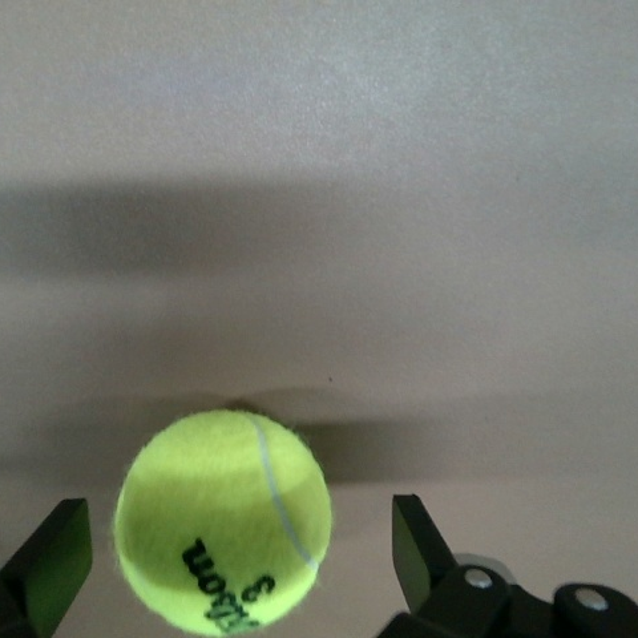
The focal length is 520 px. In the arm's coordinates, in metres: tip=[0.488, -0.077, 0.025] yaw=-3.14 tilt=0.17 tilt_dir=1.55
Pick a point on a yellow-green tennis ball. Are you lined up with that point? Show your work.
Yellow-green tennis ball: pixel (223, 519)
Where the gripper would land: (241, 508)
Error right in the image: about -0.004 m
Error up in the image: about 0.013 m, after correcting for the viewing angle (in raw pixels, the point is below the landing spot)
Image right, in the arm's axes = (cos(yaw), sin(yaw)) = (cos(-3.14), sin(-3.14)) = (-1.000, -0.002)
Image up, in the arm's axes = (-sin(yaw), cos(yaw)) = (0.002, -1.000)
Move = error right * image right + error up * image up = -0.004 * (-1.000, -0.002) + 0.013 * (0.002, -1.000) = (0.004, -0.013) m
Goal = tip + move = (0.488, -0.077) + (0.004, -0.013) = (0.492, -0.090) m
Length of the move = sqrt(0.004^2 + (-0.013)^2) = 0.014 m
Lined up (within 0.02 m)? 0.014 < 0.02, so yes
